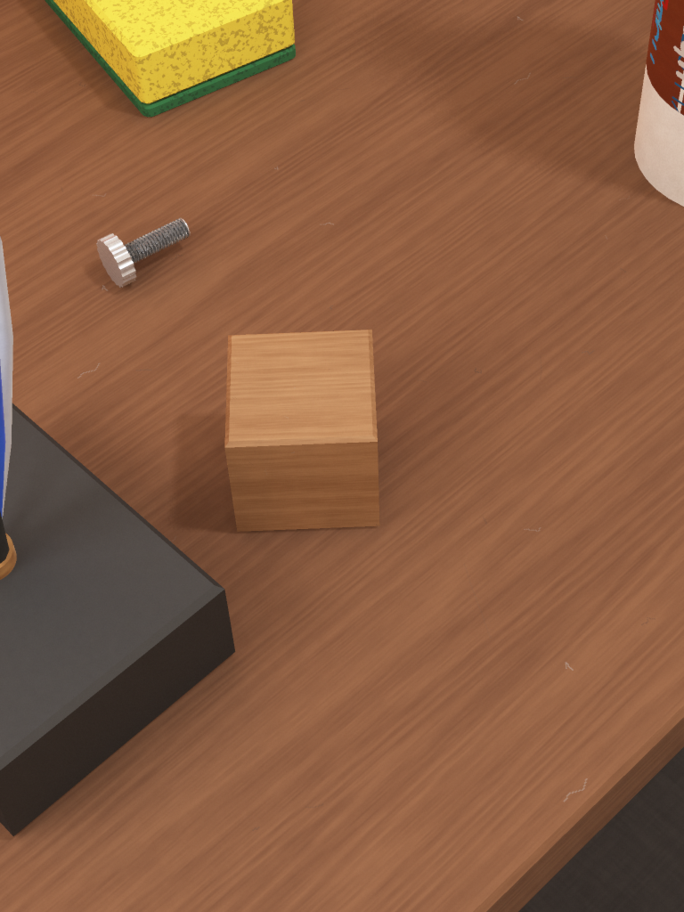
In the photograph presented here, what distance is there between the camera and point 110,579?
0.44 metres

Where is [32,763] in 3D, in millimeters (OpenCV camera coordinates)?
(-84, 83, 419)

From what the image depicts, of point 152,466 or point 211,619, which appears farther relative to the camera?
point 152,466

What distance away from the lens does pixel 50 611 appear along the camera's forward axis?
1.433 ft

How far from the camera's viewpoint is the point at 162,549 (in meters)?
0.45

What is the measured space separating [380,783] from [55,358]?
20.1cm

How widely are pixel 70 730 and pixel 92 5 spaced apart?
0.33m

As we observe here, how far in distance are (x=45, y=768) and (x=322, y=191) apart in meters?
0.27

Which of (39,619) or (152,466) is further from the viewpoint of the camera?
(152,466)

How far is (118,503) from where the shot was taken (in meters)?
0.46

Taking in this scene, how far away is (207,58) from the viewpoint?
623mm

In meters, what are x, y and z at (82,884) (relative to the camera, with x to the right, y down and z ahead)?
(-0.072, 0.118, 0.427)

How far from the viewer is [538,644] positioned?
1.539ft

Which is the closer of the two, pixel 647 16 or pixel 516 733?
pixel 516 733

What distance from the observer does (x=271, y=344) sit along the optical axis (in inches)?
19.18

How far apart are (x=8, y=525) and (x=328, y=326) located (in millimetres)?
151

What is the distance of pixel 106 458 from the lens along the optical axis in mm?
520
